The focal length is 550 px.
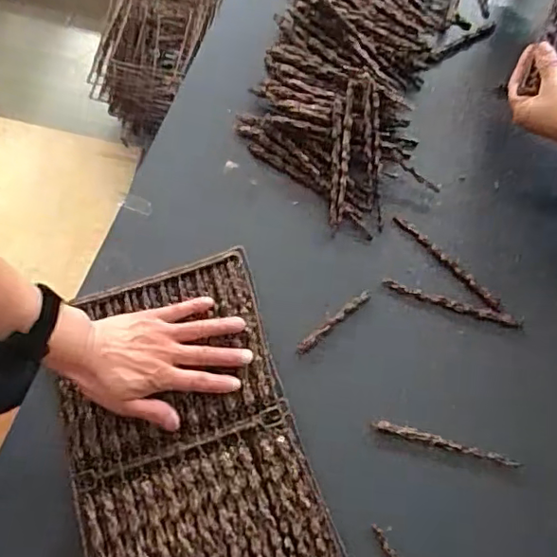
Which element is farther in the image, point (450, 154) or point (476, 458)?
point (450, 154)

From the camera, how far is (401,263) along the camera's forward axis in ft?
2.009

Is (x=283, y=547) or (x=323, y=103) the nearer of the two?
(x=283, y=547)

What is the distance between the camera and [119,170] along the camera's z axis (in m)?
1.361

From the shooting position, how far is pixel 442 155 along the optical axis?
0.648 metres

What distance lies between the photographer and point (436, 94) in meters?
0.668

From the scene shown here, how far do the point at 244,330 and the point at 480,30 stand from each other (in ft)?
1.564

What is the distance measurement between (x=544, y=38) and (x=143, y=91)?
82.3cm

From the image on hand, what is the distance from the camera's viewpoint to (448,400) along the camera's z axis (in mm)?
603

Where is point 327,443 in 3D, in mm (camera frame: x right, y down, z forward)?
(54, 182, 608)

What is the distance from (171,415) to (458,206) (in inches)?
15.52

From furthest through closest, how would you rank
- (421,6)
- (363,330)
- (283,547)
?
(421,6), (363,330), (283,547)

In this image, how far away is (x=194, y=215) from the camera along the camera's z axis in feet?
2.084

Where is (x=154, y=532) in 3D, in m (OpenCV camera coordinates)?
(-0.115, 0.237, 0.513)

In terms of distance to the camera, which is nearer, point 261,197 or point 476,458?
point 476,458

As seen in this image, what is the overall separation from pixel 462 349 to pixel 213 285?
0.278 meters

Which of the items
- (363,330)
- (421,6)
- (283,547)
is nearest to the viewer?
(283,547)

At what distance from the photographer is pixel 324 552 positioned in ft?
1.671

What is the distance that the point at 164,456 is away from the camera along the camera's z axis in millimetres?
538

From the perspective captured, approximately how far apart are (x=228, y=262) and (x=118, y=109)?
0.790 metres

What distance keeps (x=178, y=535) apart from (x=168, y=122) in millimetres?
446

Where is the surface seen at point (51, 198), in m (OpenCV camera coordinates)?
(-0.556, -0.196, 1.352)

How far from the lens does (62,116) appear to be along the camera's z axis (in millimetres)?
1454
